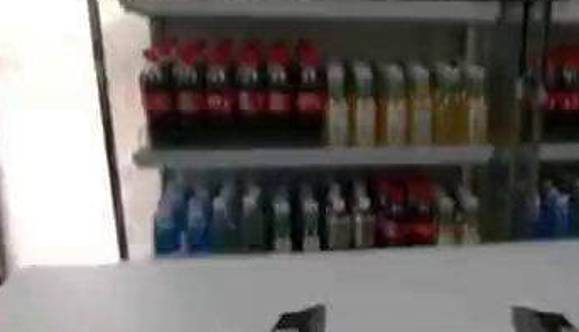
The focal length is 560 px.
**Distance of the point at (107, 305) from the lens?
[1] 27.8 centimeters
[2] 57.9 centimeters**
2

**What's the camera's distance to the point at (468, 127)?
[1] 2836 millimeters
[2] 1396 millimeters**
2

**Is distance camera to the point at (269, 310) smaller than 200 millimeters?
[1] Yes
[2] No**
2

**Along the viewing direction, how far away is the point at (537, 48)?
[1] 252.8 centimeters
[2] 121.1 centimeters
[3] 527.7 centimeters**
2

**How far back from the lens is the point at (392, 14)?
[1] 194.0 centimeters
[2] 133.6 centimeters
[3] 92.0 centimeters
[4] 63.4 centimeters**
2

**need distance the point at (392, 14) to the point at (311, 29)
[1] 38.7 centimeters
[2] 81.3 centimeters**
1

